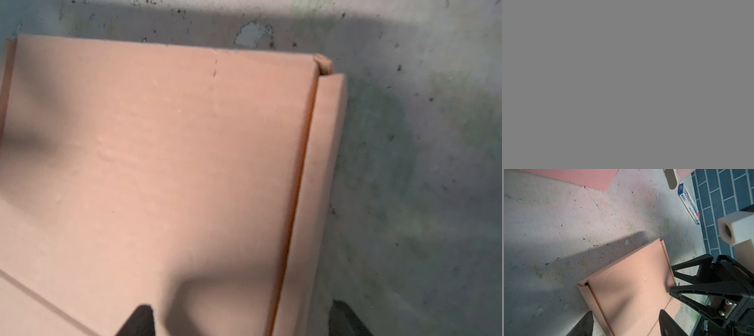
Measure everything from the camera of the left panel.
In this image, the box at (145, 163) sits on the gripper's left.
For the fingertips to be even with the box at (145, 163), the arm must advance 3.2 centimeters.
